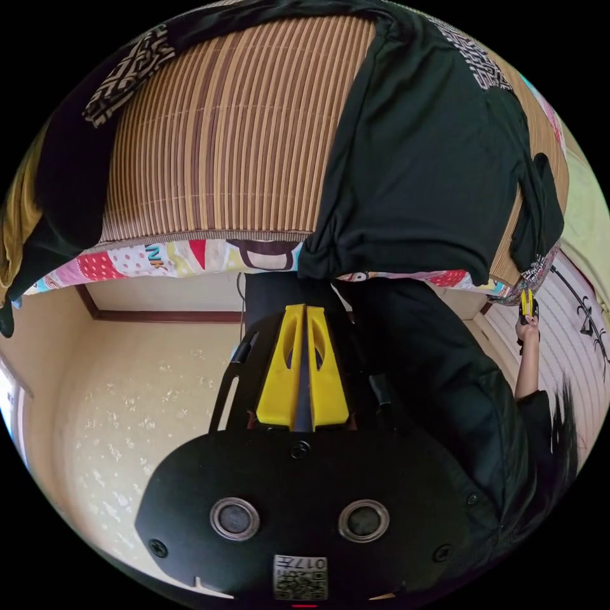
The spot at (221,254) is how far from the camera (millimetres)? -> 277 mm.
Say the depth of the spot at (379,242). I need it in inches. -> 10.7 in.
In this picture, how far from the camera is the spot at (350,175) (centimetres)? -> 22.3 cm.
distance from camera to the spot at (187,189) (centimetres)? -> 19.6 cm.
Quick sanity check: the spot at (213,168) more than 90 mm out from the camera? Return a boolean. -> True
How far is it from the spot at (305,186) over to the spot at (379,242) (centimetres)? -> 14.8 cm.
